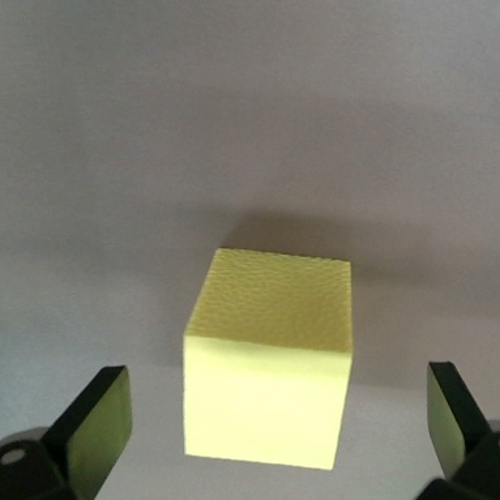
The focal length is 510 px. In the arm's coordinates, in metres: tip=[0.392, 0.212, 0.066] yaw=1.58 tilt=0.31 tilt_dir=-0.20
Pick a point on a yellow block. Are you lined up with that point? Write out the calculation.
Yellow block: at (270, 376)
Going straight down, the gripper lands at: (284, 340)
Gap right in the picture ~ -0.004 m
Gap up in the picture ~ -0.011 m
Picture right, in the arm's axes = (cos(yaw), sin(yaw)) = (cos(1.58), sin(1.58)) = (-0.009, 1.000)
Picture up, in the arm's axes = (-sin(yaw), cos(yaw)) = (-1.000, -0.009)
Move = gap right * picture right + gap up * picture up = -0.004 * (-0.009, 1.000) + (-0.011) * (-1.000, -0.009) = (0.011, -0.004) m
New position = tip + move = (0.392, 0.212) + (0.011, -0.004) = (0.403, 0.208) m
Length of the move = sqrt(0.011**2 + (-0.004)**2) = 0.012 m
Lined up (within 0.02 m)? 0.012 < 0.02, so yes
